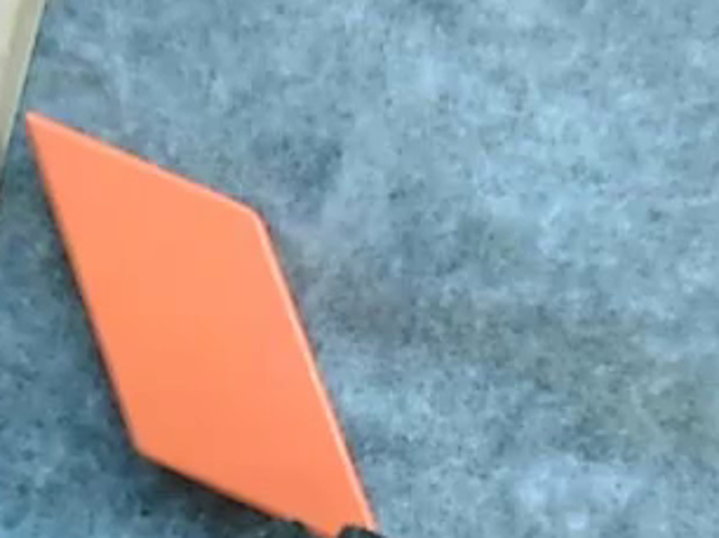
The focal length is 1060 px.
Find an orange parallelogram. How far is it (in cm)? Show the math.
Position in the image: (222, 398)
Opposite edges: (105, 355), (288, 287)
Size in pixels = √((288 − 105)² + (355 − 287)²) = 195 px
Real size ≈ 2.5 cm
Depth = focal length × real size ÷ size in pixels = 1060 × 2.5 ÷ 195 = 13.6 cm
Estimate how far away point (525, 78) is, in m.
0.158
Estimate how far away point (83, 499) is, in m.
0.140
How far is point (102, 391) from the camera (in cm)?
14.3
